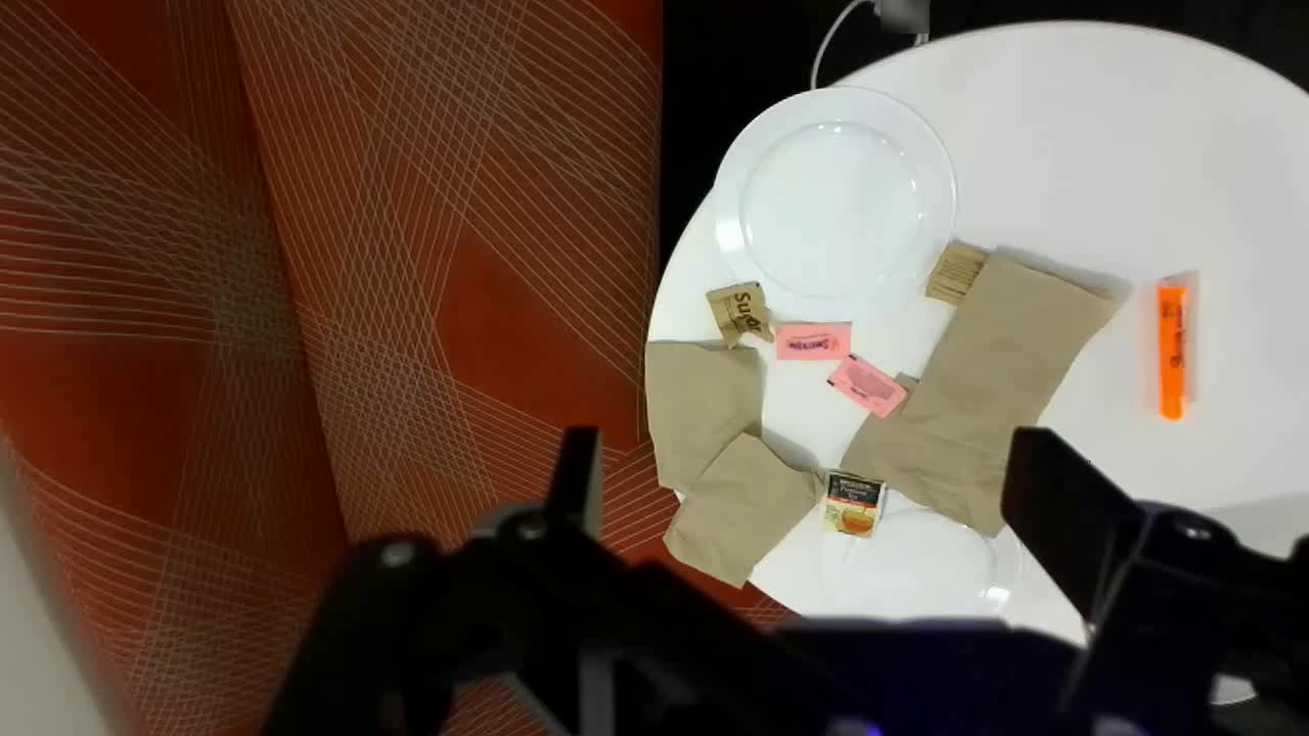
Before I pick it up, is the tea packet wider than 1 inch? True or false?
True
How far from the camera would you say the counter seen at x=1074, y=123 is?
21.1 inches
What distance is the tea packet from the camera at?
27.5 inches
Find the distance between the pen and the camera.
23.0 inches
